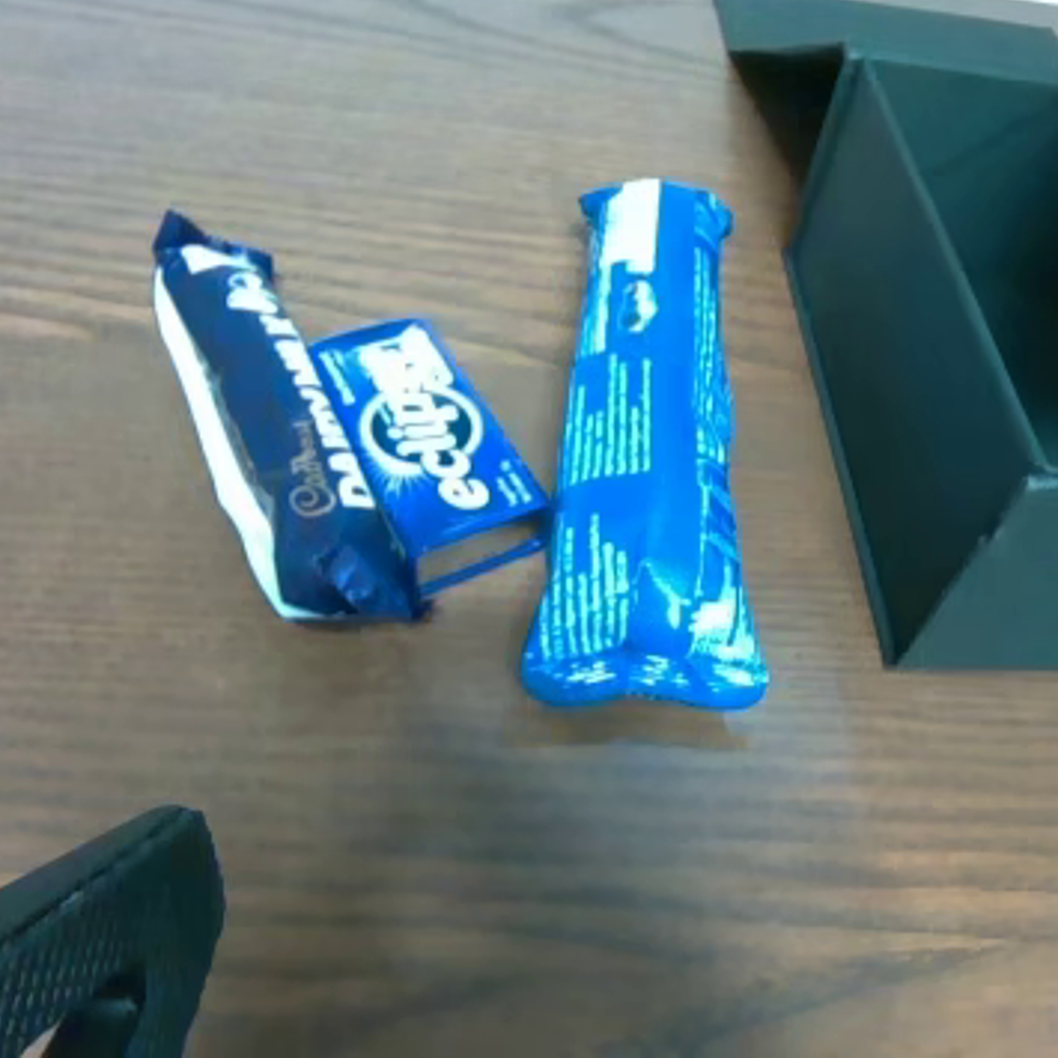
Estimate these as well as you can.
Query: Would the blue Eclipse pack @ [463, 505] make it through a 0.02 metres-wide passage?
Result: no
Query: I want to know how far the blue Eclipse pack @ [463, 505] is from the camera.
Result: 0.241 metres
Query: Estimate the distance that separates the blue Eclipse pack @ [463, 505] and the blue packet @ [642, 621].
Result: 0.056 metres
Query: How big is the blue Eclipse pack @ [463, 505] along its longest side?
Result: 0.077 metres
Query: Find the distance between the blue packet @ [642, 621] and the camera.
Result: 0.221 metres
